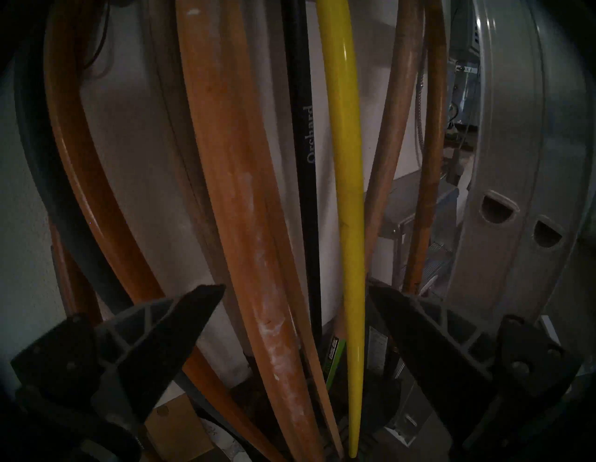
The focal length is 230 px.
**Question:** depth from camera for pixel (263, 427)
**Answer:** It's roughly 0.456 m from the lens.

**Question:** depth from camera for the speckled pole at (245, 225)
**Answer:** It's roughly 0.168 m from the lens.

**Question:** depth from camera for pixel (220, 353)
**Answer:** It's roughly 0.468 m from the lens.

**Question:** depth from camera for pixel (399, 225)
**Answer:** It's roughly 0.448 m from the lens.

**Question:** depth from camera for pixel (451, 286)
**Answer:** It's roughly 0.306 m from the lens.

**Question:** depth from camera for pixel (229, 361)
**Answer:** It's roughly 0.498 m from the lens.

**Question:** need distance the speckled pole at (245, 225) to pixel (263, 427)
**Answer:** Close to 0.541 m.

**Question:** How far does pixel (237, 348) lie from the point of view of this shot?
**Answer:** Depth: 0.492 m.

